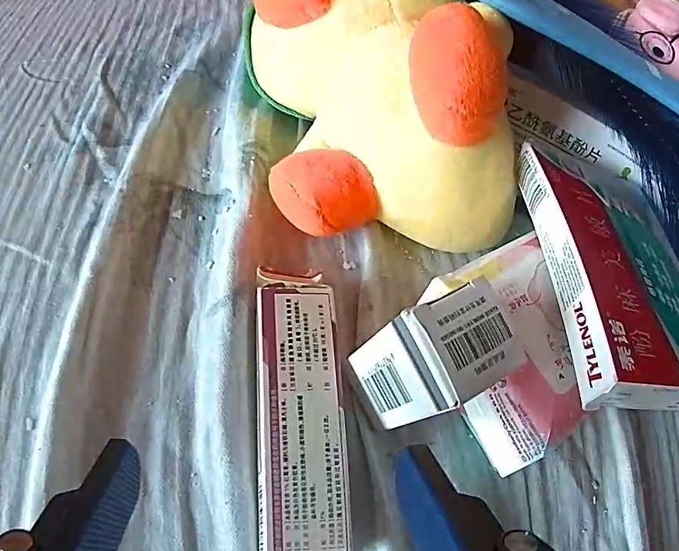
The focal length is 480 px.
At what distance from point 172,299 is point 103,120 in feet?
0.418

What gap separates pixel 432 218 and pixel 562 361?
73 mm

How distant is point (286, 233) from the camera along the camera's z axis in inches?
8.09

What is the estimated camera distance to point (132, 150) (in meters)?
0.221

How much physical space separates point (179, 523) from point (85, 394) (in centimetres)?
6.0

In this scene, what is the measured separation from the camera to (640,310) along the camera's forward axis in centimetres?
13.5

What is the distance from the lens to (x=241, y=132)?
9.34 inches

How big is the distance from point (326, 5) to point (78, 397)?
0.185 metres

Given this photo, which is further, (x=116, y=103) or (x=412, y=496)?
(x=116, y=103)

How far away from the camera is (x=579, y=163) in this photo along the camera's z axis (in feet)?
0.591

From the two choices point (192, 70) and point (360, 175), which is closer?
point (360, 175)

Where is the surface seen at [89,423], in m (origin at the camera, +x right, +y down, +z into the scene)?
(-0.091, 0.054, 0.150)

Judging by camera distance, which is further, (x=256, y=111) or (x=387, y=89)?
(x=256, y=111)

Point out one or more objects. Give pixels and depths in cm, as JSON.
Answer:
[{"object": "white barcode box", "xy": [434, 352], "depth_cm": 12.1}, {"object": "red Tylenol box", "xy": [612, 298], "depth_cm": 13.3}, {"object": "long flat maroon-edged box", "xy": [302, 414], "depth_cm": 15.1}, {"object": "yellow duck plush", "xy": [388, 82], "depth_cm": 16.8}]

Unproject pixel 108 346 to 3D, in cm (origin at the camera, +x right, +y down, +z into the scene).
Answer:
(-8.9, 2.7, 16.7)

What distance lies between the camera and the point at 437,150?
0.540ft

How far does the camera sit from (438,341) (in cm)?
12.2

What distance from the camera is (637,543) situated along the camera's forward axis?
0.157m
